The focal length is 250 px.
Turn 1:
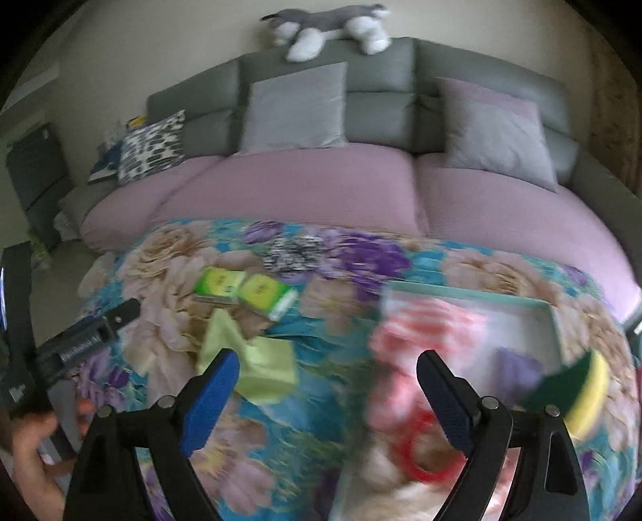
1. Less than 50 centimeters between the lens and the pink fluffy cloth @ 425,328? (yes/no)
yes
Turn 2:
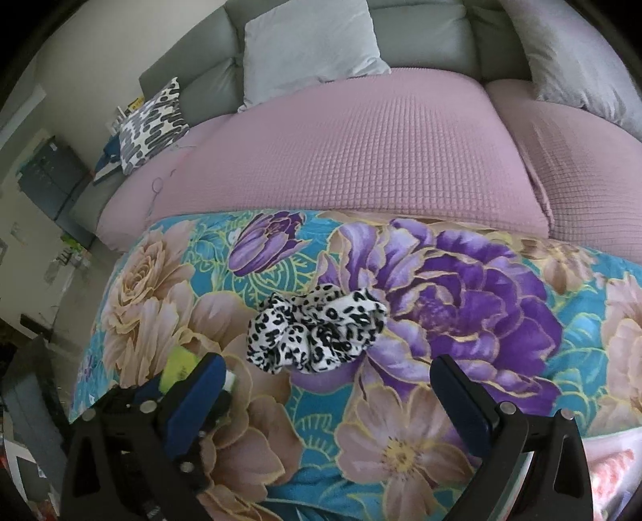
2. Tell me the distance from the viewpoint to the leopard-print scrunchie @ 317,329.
approximately 13.7 centimeters
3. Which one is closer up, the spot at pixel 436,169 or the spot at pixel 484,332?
the spot at pixel 484,332
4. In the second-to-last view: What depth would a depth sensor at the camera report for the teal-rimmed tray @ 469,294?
approximately 25.7 centimeters
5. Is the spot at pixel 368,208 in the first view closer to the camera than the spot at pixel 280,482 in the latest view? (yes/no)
no
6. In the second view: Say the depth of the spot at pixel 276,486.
approximately 11.9 centimeters
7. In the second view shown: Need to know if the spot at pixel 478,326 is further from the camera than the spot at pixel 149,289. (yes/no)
no
